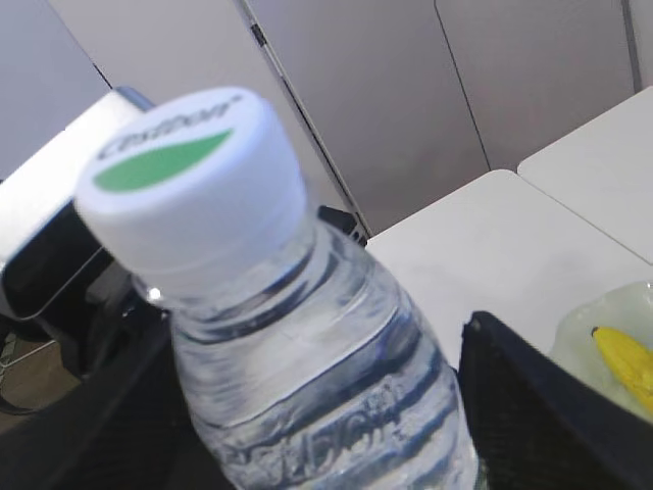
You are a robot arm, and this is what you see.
If you number the objects in this photo along a horizontal line so that the banana at column 629, row 359 gets a larger number than the white cap at column 194, row 194, do you start counting from the right or left? left
If the white cap at column 194, row 194 slid steadily rightward across the picture while the banana at column 629, row 359 stayed put, would their side-to-side gap shrink at first? yes
Suppose a radar at the camera lens pinged once. Would the echo off the banana at column 629, row 359 arrive after the echo off the white cap at column 194, row 194? yes
Considering only the white cap at column 194, row 194 and the banana at column 629, row 359, is the white cap at column 194, row 194 in the background or the foreground? the foreground
